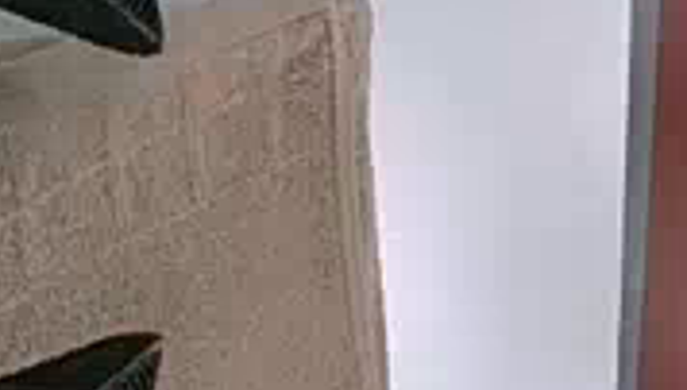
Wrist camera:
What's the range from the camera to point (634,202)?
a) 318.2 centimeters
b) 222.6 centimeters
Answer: b) 222.6 centimeters
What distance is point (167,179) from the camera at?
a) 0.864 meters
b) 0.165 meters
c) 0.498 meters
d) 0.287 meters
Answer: d) 0.287 meters
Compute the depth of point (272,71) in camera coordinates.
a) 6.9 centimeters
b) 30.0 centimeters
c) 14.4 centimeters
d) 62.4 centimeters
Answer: b) 30.0 centimeters
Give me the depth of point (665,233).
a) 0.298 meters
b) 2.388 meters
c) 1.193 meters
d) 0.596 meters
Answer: b) 2.388 meters
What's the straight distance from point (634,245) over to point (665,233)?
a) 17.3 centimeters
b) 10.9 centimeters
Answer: a) 17.3 centimeters
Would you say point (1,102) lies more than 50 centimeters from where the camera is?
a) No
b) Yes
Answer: a) No
